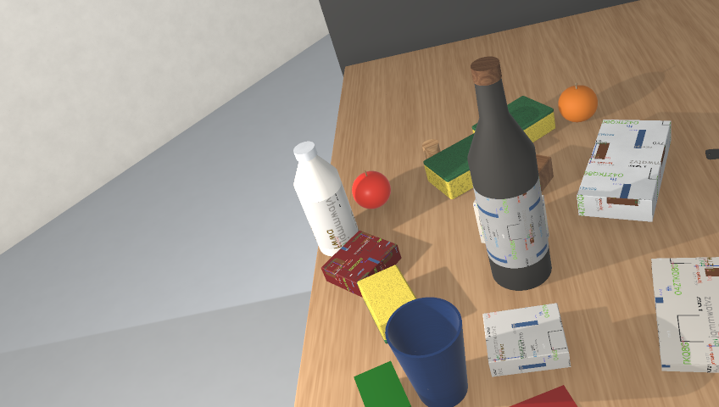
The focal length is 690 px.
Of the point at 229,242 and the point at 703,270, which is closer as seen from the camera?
the point at 703,270

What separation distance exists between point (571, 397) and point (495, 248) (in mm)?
193

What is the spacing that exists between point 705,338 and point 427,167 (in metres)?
0.468

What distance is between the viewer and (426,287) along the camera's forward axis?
90.8cm

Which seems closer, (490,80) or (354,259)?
(490,80)

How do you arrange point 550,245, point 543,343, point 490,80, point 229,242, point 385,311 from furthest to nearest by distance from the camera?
point 229,242 → point 550,245 → point 385,311 → point 543,343 → point 490,80

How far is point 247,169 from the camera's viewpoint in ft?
8.318

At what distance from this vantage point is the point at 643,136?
971mm

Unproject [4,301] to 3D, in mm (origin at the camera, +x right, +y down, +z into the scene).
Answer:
(-1187, 328, 2297)

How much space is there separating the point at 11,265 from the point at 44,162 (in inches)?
15.54

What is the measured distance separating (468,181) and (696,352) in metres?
0.412

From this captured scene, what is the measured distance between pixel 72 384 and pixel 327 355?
1318mm

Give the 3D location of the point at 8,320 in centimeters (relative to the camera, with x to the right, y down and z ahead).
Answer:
(-112.8, 37.5, 221.0)

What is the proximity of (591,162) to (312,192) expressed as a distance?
0.390 metres

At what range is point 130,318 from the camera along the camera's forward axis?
2.052 meters

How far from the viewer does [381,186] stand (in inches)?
40.83

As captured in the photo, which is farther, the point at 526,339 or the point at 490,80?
the point at 526,339

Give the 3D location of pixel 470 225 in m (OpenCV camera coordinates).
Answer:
(0.159, 0.031, 0.979)

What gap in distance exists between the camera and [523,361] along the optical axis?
2.468 feet

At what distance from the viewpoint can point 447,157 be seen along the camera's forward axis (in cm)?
105.3

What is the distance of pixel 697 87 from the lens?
42.76 inches

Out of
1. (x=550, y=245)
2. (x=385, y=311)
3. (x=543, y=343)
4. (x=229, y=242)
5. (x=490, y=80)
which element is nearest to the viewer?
(x=490, y=80)

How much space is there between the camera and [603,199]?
899mm
